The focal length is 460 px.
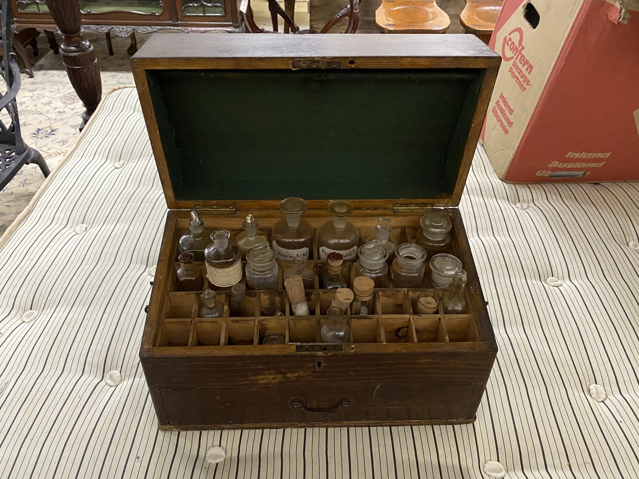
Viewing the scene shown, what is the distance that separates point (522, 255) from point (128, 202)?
1.17 metres

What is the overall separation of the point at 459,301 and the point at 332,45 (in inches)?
21.2

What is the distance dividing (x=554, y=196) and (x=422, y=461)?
3.30 feet

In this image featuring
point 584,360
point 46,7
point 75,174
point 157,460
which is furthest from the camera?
point 46,7

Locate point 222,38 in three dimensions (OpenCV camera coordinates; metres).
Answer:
(-0.19, -0.39, 0.89)

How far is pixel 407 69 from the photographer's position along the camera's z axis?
893mm

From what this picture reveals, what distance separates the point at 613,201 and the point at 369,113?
0.95 metres

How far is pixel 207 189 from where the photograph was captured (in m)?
1.08

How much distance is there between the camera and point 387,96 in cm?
95

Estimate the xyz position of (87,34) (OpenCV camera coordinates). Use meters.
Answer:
(-1.75, -1.55, 3.43)

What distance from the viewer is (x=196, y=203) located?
101cm

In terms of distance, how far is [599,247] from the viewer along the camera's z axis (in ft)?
4.30

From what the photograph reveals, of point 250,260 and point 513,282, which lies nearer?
point 250,260

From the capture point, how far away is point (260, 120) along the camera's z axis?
99cm

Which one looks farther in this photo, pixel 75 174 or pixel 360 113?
pixel 75 174

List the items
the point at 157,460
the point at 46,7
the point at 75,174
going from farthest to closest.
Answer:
the point at 46,7
the point at 75,174
the point at 157,460

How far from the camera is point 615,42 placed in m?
1.18

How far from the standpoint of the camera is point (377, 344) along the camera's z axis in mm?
772

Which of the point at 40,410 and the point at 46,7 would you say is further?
the point at 46,7

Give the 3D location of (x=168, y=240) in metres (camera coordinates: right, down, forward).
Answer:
(-0.32, 0.00, 0.95)

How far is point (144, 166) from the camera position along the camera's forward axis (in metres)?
1.54

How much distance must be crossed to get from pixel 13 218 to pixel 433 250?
1822mm

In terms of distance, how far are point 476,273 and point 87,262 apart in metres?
0.98
